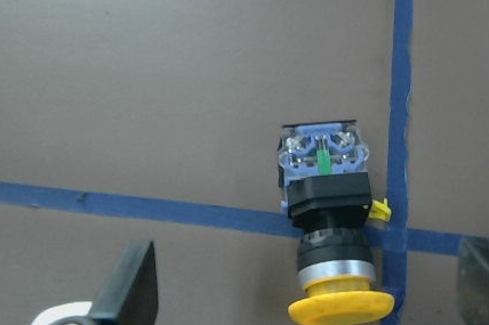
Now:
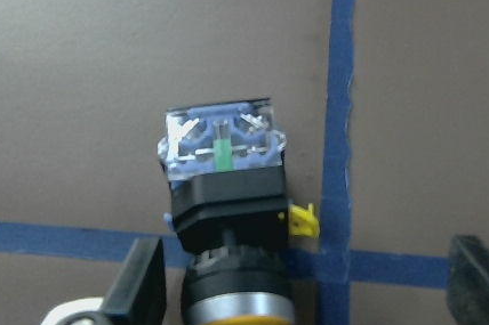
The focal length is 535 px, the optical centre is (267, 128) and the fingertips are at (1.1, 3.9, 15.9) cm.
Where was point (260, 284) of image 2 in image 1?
[354, 254]
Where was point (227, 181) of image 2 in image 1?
[330, 183]
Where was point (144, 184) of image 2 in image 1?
[256, 174]
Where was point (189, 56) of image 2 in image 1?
[282, 72]
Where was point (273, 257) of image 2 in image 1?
[361, 235]
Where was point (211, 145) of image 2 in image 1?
[315, 154]
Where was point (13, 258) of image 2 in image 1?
[165, 225]
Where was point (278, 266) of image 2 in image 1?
[364, 241]
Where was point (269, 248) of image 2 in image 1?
[356, 228]
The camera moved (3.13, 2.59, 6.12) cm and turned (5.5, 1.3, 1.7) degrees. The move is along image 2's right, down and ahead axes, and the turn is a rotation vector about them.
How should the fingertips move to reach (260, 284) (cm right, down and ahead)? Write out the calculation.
Same point in image 1: (354, 254)
Lens distortion: small
Without the rotation = (354, 254) rotated by (-5.5, -1.3, -1.7) degrees = (348, 307)
Shift in x = 348 − 260 = 88 px
Pixels from centre = 348 − 267 = 81 px
Depth = (focal length × move right − pixels from centre × move ahead) / shift = (535 × 3.13 − 81 × 6.12) / 88 = (1674.55 − 495.72) / 88 = 1178.83 / 88 = 13.4 cm
Right of the camera = (x − centre x) × depth / focal length = (260 − 267) × 13.4 / 535 = -0.2 cm
Down from the camera = (y − centre y) × depth / focal length = (284 − 128) × 13.4 / 535 = 3.9 cm
From the fingertips = (right, down, depth) − fingertips = (-0.2, 3.9, 13.4) − (1.1, 3.9, 15.9) = (-1.3, 0.0, -2.5) cm
If I closed now, would that point be between the fingertips? maybe
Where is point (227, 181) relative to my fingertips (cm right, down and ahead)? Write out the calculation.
Same point in image 1: (330, 183)
Lens distortion: small
Without the rotation = (330, 183) rotated by (-5.5, -1.3, -1.7) degrees = (321, 234)
Shift in x = 321 − 227 = 94 px
Pixels from centre = 321 − 267 = 54 px
Depth = (focal length × move right − pixels from centre × move ahead) / shift = (535 × 3.13 − 54 × 6.12) / 94 = (1674.55 − 330.48) / 94 = 1344.07 / 94 = 14.3 cm
Right of the camera = (x − centre x) × depth / focal length = (227 − 267) × 14.3 / 535 = -1.1 cm
Down from the camera = (y − centre y) × depth / focal length = (181 − 128) × 14.3 / 535 = 1.4 cm
From the fingertips = (right, down, depth) − fingertips = (-1.1, 1.4, 14.3) − (1.1, 3.9, 15.9) = (-2.2, -2.5, -1.6) cm
If I closed now, would that point be between the fingertips? no
